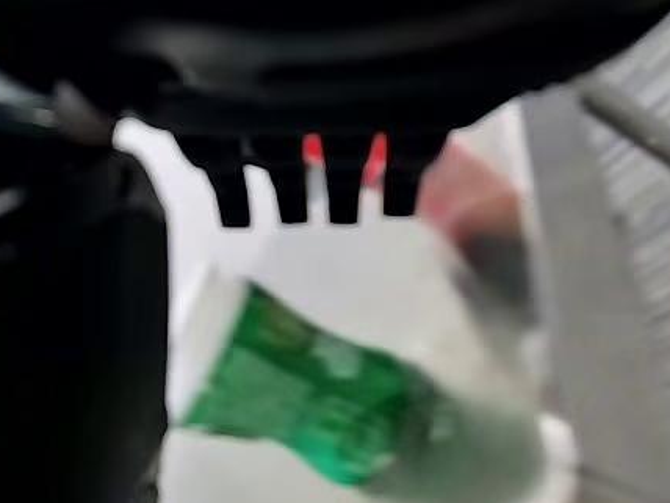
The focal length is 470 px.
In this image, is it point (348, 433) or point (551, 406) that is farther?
point (348, 433)

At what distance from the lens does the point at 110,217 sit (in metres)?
0.066

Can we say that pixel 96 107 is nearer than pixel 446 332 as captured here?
Yes

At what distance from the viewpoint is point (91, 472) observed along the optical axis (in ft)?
0.246

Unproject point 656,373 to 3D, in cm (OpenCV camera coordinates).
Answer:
(10.5, 4.0, 15.7)

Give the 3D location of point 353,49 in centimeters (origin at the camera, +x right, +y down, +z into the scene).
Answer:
(0.2, -2.7, 6.1)

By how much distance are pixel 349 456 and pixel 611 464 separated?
8.7 cm

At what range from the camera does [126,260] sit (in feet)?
0.229

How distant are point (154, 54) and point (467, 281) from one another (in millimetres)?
153

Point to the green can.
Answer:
(334,405)

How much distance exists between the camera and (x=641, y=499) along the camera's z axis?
0.130 meters

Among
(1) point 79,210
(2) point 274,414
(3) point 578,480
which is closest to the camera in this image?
(1) point 79,210

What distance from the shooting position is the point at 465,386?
16.4cm

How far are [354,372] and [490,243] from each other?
7.3 centimetres

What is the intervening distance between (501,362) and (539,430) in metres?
0.024

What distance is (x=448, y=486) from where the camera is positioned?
0.510ft

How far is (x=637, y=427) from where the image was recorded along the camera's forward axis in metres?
0.140

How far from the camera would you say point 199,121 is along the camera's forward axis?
2.93 inches
